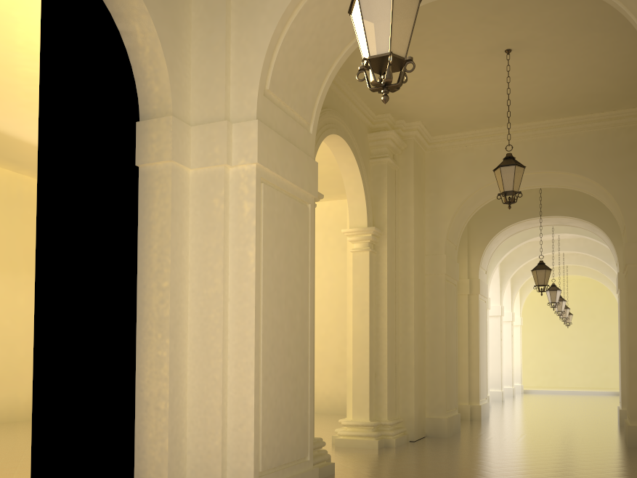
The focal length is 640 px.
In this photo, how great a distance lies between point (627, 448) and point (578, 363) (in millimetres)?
26988

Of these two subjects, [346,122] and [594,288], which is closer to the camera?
[346,122]

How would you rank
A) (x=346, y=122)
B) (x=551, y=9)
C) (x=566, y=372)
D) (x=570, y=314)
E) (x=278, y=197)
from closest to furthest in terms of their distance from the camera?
(x=278, y=197) → (x=551, y=9) → (x=346, y=122) → (x=570, y=314) → (x=566, y=372)

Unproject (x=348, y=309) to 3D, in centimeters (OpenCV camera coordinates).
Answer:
(61, 144, 1289)

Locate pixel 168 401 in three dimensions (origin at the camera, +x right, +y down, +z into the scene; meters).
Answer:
(-1.42, 1.53, 5.85)

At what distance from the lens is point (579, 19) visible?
979 cm

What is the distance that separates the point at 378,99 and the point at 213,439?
8.32 metres

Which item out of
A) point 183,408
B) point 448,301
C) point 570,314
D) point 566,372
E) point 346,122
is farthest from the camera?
point 566,372

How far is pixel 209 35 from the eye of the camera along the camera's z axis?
6729mm

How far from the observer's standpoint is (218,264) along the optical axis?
246 inches

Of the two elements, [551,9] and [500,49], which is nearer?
[551,9]

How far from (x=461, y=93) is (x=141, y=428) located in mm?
8900

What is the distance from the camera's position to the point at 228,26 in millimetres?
6720

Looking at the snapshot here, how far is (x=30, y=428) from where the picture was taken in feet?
48.1

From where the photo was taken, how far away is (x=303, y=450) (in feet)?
22.4

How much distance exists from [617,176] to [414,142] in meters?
4.09

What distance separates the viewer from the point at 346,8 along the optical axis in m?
7.11

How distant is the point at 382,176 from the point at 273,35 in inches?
268

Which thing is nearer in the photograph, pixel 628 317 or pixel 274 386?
pixel 274 386

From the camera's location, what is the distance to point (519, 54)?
426 inches

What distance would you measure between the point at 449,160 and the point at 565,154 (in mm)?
2370

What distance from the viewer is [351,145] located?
1202 centimetres

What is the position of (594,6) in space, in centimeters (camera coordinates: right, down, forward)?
(384, -318, 948)
